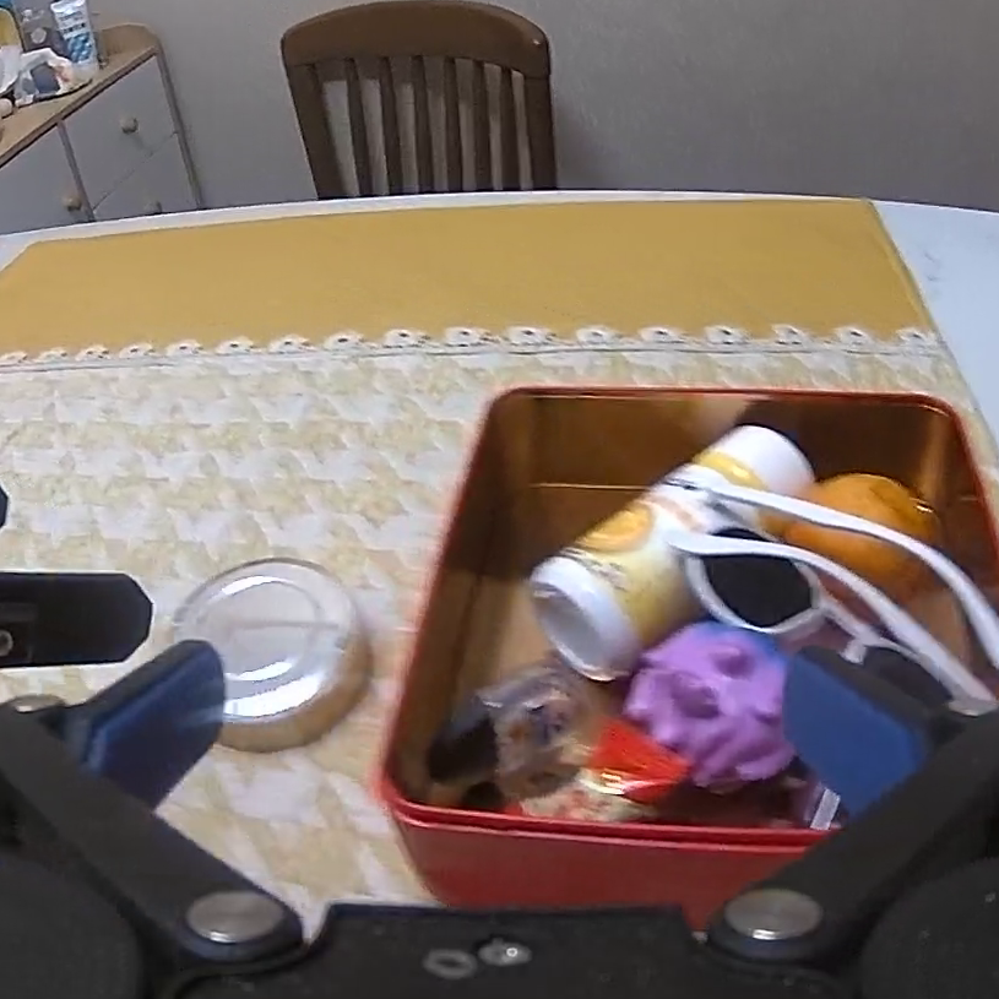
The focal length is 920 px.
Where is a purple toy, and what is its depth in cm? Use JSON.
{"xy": [707, 690], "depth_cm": 24.2}
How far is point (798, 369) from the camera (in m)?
0.445
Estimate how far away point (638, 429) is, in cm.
35.7
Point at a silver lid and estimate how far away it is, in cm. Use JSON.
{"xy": [284, 630], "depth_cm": 32.0}
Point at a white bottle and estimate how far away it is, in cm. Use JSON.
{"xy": [612, 597], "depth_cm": 28.1}
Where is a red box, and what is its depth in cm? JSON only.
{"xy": [558, 459], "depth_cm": 37.0}
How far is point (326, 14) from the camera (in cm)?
115.0
